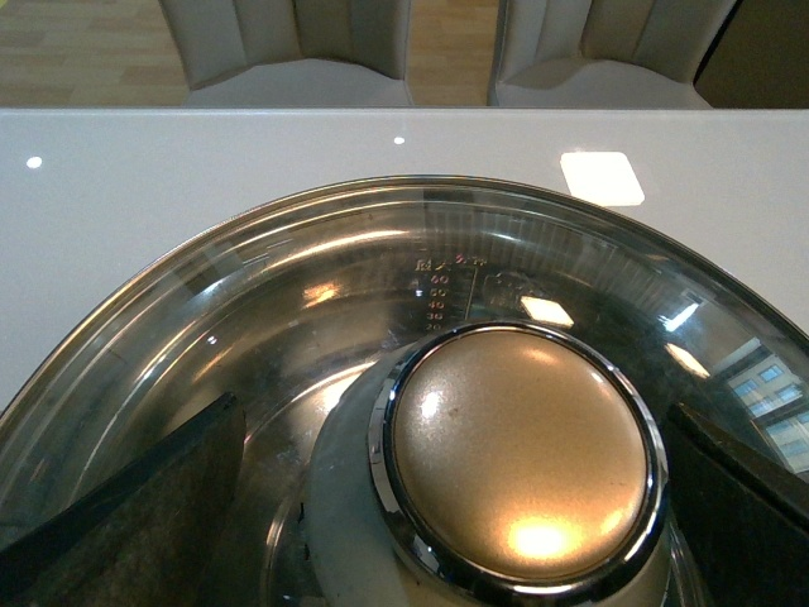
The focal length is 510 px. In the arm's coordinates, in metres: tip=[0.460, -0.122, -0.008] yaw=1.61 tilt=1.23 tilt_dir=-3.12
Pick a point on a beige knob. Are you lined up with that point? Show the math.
Beige knob: at (521, 448)
Where the gripper would land if lowered straight down: (447, 416)
Gap right in the image: about 0.007 m
Gap up in the image: about -0.016 m
Image right, in the arm's axes = (cos(yaw), sin(yaw)) = (cos(1.61), sin(1.61)) = (-0.039, 0.999)
Image up, in the arm's axes = (-sin(yaw), cos(yaw)) = (-0.999, -0.039)
Move = gap right * image right + gap up * image up = 0.007 * (-0.039, 0.999) + (-0.016) * (-0.999, -0.039) = (0.016, 0.008) m
Target = tip + move = (0.460, -0.122) + (0.016, 0.008) = (0.476, -0.114) m
Distance to move = sqrt(0.016^2 + 0.008^2) = 0.018 m
Lined up (within 0.02 m)? 0.018 < 0.02, so yes
